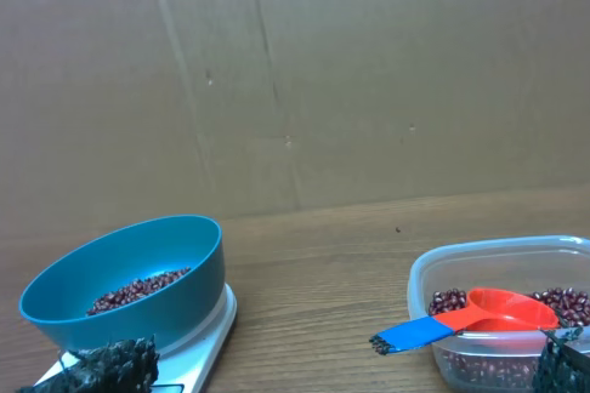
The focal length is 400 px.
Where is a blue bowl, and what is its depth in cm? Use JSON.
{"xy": [163, 244], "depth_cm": 42.6}
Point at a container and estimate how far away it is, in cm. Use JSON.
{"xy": [487, 359], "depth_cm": 25.6}
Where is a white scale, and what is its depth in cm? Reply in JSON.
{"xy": [187, 357], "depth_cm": 34.1}
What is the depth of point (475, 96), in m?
0.556
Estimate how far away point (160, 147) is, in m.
0.639
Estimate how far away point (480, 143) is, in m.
0.583
